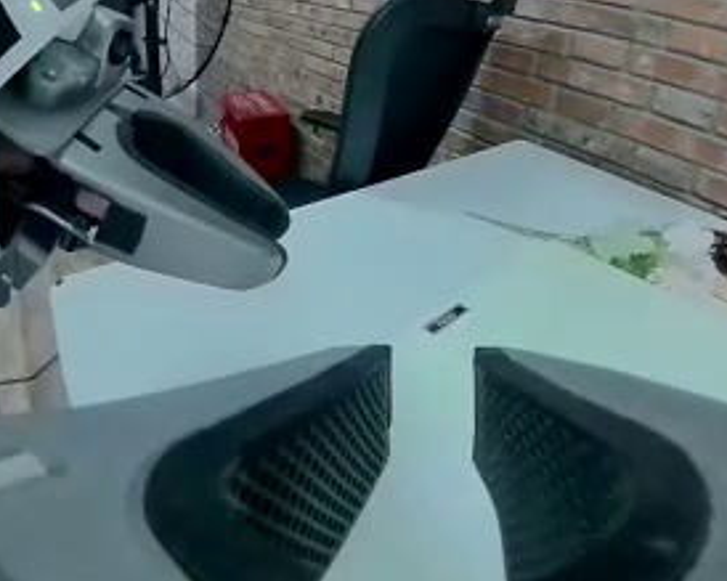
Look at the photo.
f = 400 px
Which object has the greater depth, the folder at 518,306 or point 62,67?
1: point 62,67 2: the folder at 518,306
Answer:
2
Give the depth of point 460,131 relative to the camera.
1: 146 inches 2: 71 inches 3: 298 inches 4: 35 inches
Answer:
4
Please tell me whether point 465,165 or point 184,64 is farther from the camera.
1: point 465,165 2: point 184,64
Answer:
2
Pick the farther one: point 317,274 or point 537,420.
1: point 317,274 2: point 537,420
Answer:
1
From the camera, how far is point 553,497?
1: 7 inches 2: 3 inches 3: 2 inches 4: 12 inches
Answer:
2
